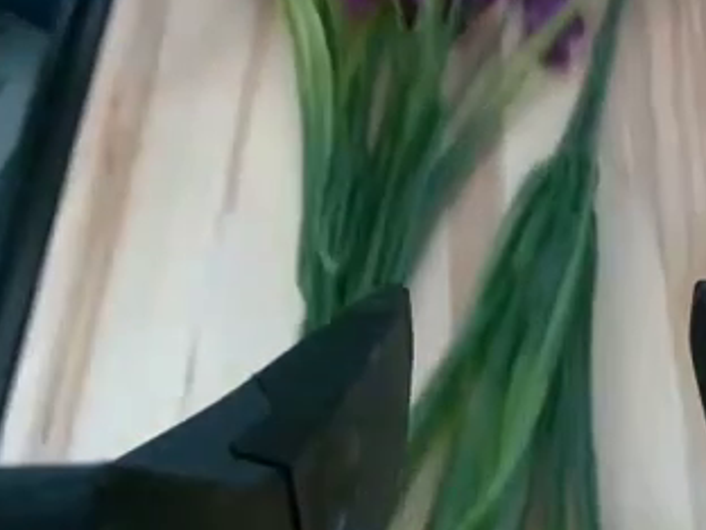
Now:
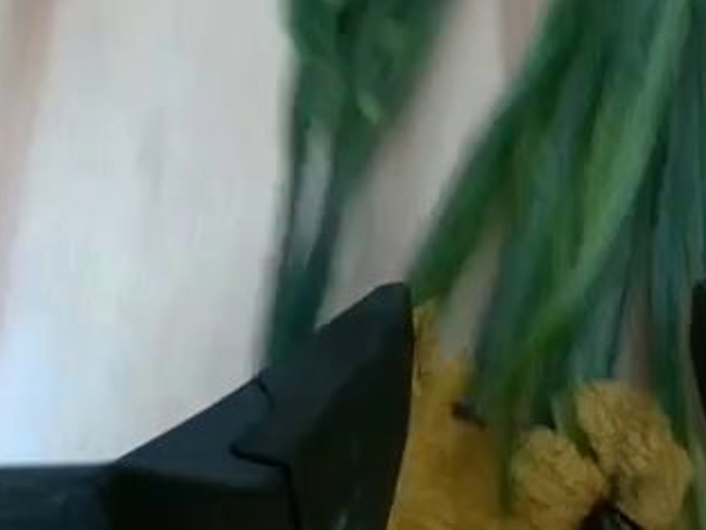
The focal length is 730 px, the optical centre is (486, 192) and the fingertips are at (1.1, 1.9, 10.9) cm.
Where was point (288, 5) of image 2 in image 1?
[299, 267]
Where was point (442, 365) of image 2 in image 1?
out of view
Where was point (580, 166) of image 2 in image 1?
[501, 409]
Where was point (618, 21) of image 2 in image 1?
[531, 295]
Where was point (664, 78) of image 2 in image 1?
[560, 341]
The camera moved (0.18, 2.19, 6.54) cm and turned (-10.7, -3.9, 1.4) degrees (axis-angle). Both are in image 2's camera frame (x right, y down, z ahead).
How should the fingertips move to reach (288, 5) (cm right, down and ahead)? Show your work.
Match in image 1: (299, 267)
Lens distortion: small
Corrected for the turn = (299, 267) rotated by (10.7, 3.9, -1.4) degrees = (352, 134)
Disparity in y = 134 - 5 = 129 px
Pixels from centre = 134 - 192 = -58 px
Depth = (focal length * move down - pixels from centre * move ahead) / disparity = (730 * 2.19 - (-58) * 6.54) / 129 = (1598.7 - (-379.32)) / 129 = 1978.02 / 129 = 15.3 cm
Right of the camera = (x - centre x) * depth / focal length = (288 - 486) * 15.3 / 730 = -4.1 cm
Down from the camera = (y - centre y) * depth / focal length = (5 - 192) * 15.3 / 730 = -3.9 cm
Offset = (right, down, depth) - fingertips = (-4.1, -3.9, 15.3) - (1.1, 1.9, 10.9) = (-5.2, -5.8, 4.4) cm
If I closed now, would that point be between the fingertips? no
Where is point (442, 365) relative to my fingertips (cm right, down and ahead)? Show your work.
Match in image 1: out of view, so can't triangulate
Depth ~ 12.6 cm
Right of the camera = (x - centre x) * depth / focal length = (442 - 486) * 12.6 / 730 = -0.8 cm
Down from the camera = (y - centre y) * depth / focal length = (365 - 192) * 12.6 / 730 = 3.0 cm
Offset = (right, down, depth) - fingertips = (-0.8, 3.0, 12.6) - (1.1, 1.9, 10.9) = (-1.9, 1.1, 1.7) cm
If I closed now, would that point be between the fingertips? maybe
